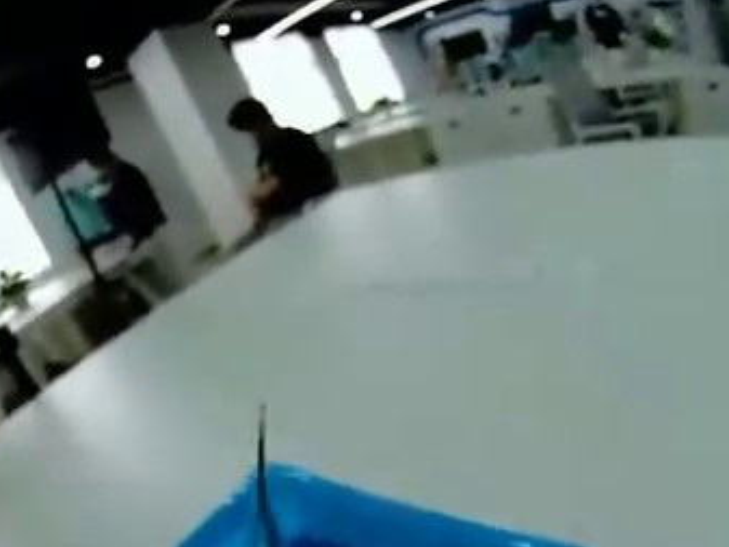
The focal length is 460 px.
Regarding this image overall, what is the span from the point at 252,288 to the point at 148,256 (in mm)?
1670

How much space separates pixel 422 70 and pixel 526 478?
645.2 centimetres

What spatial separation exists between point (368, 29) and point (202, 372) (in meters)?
6.581

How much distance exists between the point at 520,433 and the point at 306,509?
13.5cm

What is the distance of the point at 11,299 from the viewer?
91.17 inches

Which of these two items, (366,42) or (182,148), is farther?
(366,42)

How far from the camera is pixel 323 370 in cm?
39.7

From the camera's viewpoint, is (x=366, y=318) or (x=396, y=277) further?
(x=396, y=277)

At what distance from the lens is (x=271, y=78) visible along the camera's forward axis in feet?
16.423

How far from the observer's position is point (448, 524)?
0.491 feet

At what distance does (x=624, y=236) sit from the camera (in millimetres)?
443

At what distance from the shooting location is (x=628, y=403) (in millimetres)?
241

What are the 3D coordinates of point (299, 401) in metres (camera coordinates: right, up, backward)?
(-0.052, -0.105, -0.364)

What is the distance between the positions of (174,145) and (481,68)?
140.26 inches

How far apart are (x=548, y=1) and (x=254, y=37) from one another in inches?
136.13

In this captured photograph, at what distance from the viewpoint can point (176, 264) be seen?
223.4cm

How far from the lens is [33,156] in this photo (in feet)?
4.662

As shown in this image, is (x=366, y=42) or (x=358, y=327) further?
(x=366, y=42)

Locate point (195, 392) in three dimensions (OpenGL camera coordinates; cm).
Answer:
(-17.3, -12.2, -43.7)

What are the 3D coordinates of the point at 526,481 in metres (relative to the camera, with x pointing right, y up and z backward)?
(0.093, -0.106, -0.219)

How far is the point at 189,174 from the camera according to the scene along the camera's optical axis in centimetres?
396.6

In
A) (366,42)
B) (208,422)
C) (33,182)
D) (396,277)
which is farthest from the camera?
(366,42)

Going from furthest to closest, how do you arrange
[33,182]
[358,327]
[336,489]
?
[33,182], [358,327], [336,489]
